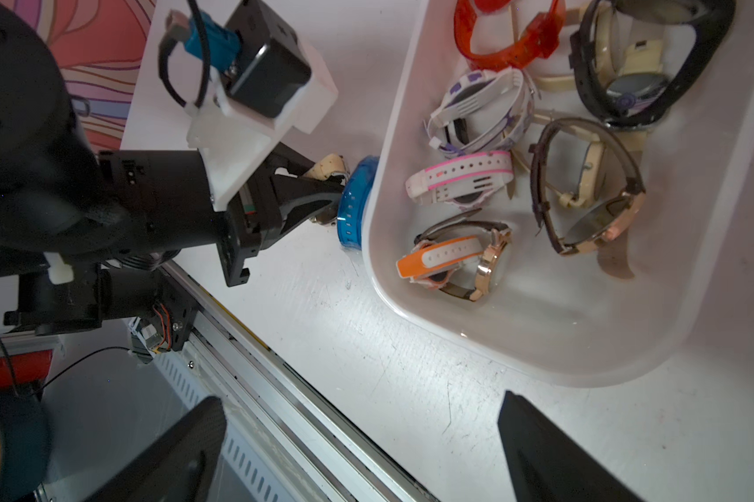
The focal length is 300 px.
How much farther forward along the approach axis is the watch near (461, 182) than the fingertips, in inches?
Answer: It's 5.3 inches.
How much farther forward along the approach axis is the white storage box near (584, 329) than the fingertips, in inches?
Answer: It's 3.0 inches.
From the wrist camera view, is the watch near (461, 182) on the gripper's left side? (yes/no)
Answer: no
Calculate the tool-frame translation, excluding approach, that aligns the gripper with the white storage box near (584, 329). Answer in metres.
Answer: Shift 0.130 metres to the right and 0.035 metres down.
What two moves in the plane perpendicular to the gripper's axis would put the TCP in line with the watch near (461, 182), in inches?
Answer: The sideways and vertical offset from the gripper's axis to the watch near (461, 182) is 2.4 inches to the right and 1.3 inches up.
